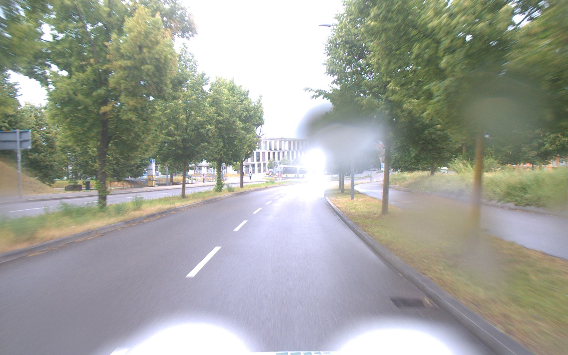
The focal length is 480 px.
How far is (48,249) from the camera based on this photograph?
9.30 metres

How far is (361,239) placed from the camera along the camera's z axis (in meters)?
11.5

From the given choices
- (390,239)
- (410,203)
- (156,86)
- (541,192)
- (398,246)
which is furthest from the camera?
(410,203)

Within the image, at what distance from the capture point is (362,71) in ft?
49.3

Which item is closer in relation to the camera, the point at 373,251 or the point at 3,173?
the point at 373,251

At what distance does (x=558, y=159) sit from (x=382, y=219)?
1129 cm

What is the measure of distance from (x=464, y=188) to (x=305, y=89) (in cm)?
1144

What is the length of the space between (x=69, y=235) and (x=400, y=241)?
7234 mm

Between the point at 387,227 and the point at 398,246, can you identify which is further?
the point at 387,227

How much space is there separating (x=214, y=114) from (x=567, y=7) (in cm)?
2228

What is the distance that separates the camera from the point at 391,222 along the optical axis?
13850 millimetres

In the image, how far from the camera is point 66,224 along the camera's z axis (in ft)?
40.2

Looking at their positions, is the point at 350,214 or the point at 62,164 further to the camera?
the point at 62,164

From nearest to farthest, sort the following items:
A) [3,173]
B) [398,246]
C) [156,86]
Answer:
[398,246]
[156,86]
[3,173]

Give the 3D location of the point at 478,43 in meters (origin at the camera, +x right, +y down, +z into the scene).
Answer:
(2.46, -1.62, 6.19)

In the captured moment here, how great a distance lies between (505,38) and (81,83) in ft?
42.4

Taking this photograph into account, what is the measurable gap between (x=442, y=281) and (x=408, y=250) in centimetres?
257

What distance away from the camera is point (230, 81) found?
3560 cm

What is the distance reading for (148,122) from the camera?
17.5 metres

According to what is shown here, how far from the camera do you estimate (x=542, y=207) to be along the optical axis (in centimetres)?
1563

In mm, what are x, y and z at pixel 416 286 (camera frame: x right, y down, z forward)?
(1771, 1474, 6588)

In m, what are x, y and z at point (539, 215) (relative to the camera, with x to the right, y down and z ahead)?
(7.37, 1.15, 14.02)

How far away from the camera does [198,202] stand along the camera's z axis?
23.2 m
